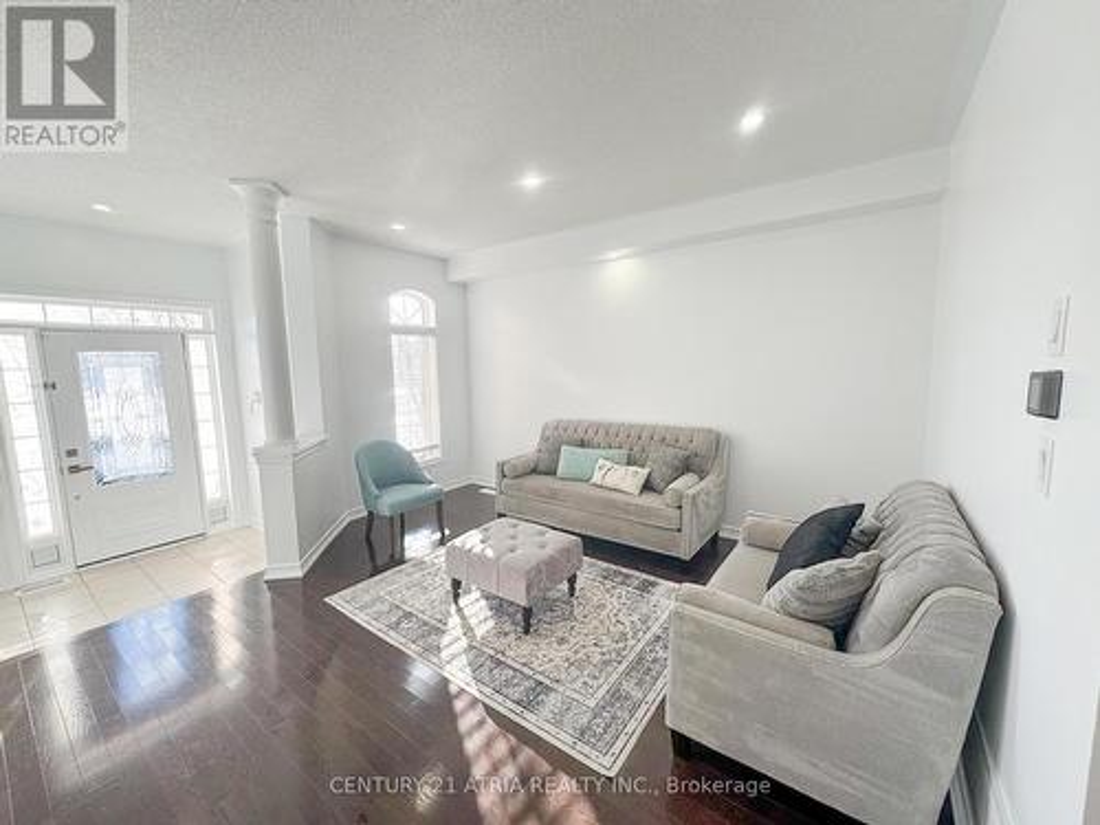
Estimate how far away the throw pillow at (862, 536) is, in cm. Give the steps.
Edge pixels: (870, 515), (848, 557)
True size ≈ 23.3 cm
Size in the image = √((870 - 848)² + (557 - 515)²) = 47 px
Focal length ≈ 440 px
Depth = focal length × true size / size in the image = 440 × 23.3 / 47 = 218.1 cm
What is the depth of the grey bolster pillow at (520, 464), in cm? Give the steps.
Edge pixels: (499, 469), (536, 459)
True size ≈ 36.5 cm
Size in the image = √((536 - 499)² + (469 - 459)²) = 38 px
Depth = focal length × true size / size in the image = 440 × 36.5 / 38 = 422.6 cm
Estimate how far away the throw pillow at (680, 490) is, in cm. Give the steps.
Edge pixels: (694, 472), (668, 505)
True size ≈ 31.4 cm
Size in the image = √((694 - 668)² + (505 - 472)²) = 42 px
Depth = focal length × true size / size in the image = 440 × 31.4 / 42 = 329.0 cm
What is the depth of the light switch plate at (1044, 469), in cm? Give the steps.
Edge pixels: (1048, 436), (1042, 495)
True size ≈ 14.8 cm
Size in the image = √((1048 - 1042)² + (495 - 436)²) = 59 px
Depth = focal length × true size / size in the image = 440 × 14.8 / 59 = 110.4 cm
